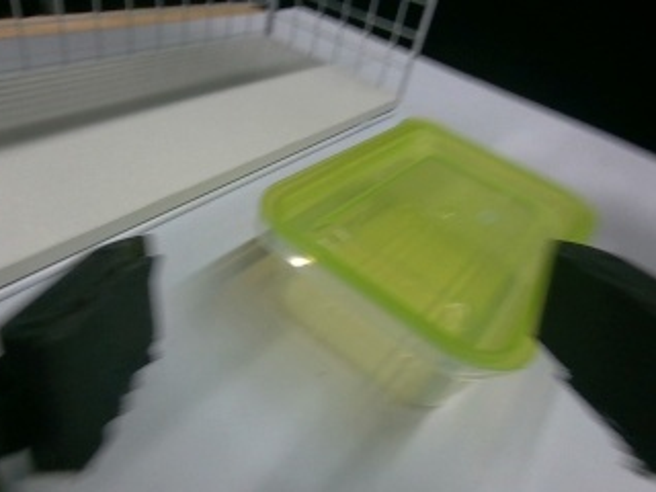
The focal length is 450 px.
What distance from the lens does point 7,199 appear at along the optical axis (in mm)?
186

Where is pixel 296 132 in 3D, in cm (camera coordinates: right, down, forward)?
(-2.1, -7.5, 29.5)

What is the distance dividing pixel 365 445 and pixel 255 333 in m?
0.061

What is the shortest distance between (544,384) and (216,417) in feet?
0.465

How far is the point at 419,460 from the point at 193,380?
86 millimetres

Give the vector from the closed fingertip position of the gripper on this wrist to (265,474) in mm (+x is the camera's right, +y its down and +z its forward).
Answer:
(-24, 67, 29)

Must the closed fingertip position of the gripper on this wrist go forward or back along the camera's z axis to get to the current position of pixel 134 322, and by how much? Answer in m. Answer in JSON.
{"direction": "back", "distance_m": 0.038}

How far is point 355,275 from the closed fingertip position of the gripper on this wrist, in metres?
0.036

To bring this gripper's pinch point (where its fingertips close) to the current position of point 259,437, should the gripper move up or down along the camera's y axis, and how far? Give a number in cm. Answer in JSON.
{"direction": "down", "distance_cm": 5.8}

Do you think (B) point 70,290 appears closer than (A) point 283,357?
Yes

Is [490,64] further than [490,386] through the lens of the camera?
Yes

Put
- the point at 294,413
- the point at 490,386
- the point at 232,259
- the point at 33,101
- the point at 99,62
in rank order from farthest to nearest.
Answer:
1. the point at 99,62
2. the point at 33,101
3. the point at 232,259
4. the point at 490,386
5. the point at 294,413

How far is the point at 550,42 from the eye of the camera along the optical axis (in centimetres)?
54.4

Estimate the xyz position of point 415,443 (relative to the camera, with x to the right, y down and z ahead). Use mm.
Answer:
(32, 72, 163)

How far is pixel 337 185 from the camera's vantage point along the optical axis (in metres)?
0.215

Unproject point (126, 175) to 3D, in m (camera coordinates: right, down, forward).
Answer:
(-0.101, -0.035, 0.218)

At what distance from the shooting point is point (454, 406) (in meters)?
0.180

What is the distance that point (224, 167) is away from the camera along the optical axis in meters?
0.244

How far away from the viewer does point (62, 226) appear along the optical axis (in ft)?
0.598

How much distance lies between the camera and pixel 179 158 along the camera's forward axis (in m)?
0.240

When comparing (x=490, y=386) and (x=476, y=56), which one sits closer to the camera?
(x=490, y=386)

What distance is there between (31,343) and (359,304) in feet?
0.346

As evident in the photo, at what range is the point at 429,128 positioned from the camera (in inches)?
10.16

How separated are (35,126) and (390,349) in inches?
8.53

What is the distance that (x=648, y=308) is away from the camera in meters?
0.068

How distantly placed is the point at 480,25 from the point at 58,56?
49.1 cm

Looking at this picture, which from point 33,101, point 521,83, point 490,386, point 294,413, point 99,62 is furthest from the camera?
point 521,83
